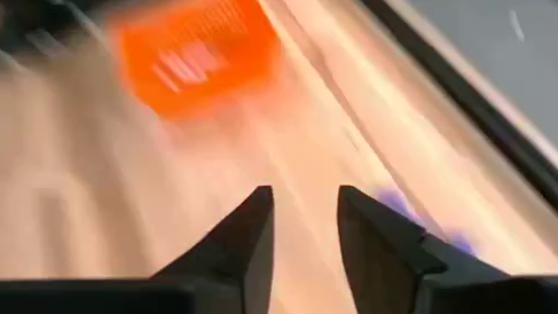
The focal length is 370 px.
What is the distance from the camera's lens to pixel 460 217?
31.5 centimetres

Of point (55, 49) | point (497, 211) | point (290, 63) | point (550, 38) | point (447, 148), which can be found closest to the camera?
point (497, 211)

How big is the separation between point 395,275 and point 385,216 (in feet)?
0.06

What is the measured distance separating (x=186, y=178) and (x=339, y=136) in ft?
0.50

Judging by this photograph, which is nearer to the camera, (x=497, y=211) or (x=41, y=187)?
(x=497, y=211)

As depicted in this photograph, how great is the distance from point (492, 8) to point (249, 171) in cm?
143.6

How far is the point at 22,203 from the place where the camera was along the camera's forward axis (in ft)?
1.19

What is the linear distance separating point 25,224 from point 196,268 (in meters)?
0.37

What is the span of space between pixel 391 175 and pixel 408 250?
0.919 ft

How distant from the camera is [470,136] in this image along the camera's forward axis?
0.35 metres

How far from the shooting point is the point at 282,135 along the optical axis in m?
0.37

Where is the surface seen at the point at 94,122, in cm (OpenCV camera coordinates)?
(-20.1, -3.8, 39.9)

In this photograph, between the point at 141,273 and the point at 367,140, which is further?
the point at 367,140

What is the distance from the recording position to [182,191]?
0.35m

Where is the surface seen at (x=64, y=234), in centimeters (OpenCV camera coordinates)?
(-19.8, 7.1, 34.3)

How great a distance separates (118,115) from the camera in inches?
15.75

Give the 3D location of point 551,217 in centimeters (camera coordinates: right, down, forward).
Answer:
(22.3, 4.9, 30.6)

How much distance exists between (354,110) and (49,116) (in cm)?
33.6

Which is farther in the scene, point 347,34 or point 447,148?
point 347,34

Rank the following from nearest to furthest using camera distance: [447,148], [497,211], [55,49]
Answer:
[497,211]
[447,148]
[55,49]

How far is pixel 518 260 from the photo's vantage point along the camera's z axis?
295mm

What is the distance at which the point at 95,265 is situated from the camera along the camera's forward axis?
0.33m

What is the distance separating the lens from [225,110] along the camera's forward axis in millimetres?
389
